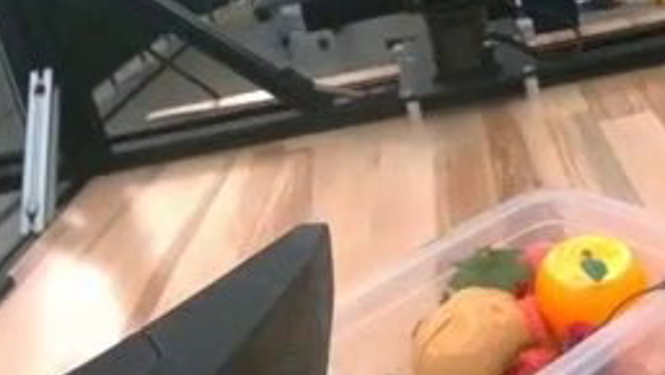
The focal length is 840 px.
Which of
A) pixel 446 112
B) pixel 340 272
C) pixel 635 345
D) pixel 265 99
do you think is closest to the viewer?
pixel 635 345

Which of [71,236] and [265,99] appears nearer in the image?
[71,236]

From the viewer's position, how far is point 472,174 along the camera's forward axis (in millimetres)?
612

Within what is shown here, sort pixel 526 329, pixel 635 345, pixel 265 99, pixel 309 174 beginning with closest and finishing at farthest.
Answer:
pixel 635 345 < pixel 526 329 < pixel 309 174 < pixel 265 99

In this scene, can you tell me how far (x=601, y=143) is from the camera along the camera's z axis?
23.68 inches

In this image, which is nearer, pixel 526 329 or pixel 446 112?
pixel 526 329

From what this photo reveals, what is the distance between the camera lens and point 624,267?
36.3cm

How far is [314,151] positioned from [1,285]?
0.263 metres

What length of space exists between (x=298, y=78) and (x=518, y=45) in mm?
210

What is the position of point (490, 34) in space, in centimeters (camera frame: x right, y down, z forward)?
(15.2, -14.6, 78.3)

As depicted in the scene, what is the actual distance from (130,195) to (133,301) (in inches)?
8.01

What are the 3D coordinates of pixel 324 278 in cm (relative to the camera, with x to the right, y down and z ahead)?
(0.0, 1.0, 10.0)

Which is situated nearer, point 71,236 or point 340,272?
point 340,272

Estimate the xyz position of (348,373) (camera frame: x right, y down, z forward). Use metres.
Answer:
(0.009, 0.085, 0.399)

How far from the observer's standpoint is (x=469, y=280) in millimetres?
398

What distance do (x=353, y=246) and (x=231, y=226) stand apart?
0.380 ft

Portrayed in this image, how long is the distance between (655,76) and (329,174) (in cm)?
29.7

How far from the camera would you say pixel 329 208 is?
623 mm

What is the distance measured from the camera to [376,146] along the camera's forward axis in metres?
0.711

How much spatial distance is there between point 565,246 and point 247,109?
1.598 feet

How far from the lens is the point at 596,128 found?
62.9 centimetres

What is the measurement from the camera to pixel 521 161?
0.609m

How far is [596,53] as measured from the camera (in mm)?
745
